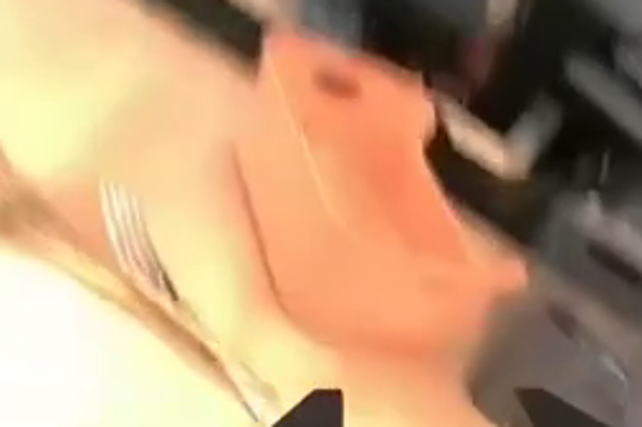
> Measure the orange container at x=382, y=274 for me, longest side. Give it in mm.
225 millimeters
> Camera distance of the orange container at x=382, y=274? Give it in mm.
442 millimeters
